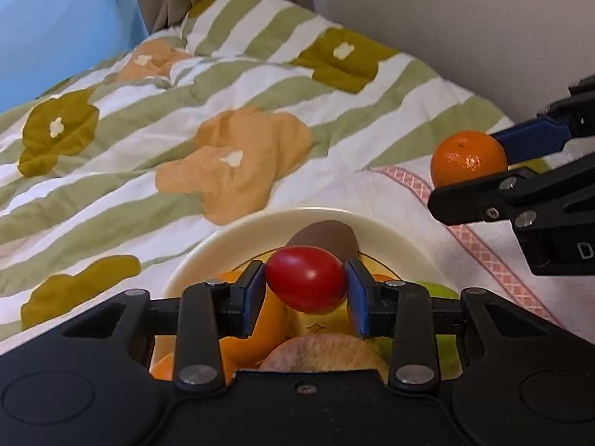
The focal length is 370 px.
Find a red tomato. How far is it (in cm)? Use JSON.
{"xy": [306, 276], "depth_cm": 13.6}
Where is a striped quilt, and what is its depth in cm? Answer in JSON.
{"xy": [84, 191], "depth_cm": 60.3}
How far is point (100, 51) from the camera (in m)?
1.134
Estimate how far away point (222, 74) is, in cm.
74.1
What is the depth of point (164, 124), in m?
0.675
